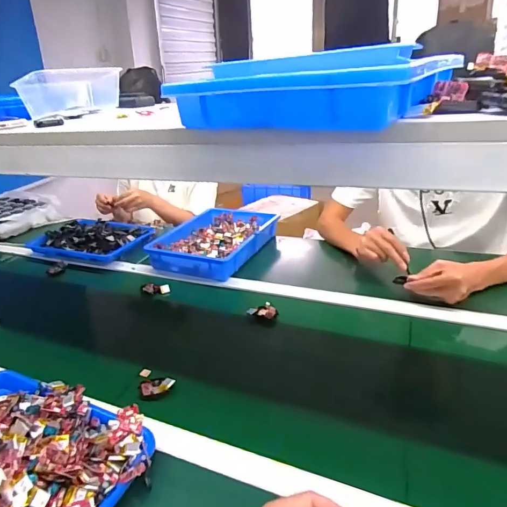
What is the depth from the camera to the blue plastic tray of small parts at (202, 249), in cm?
116.7
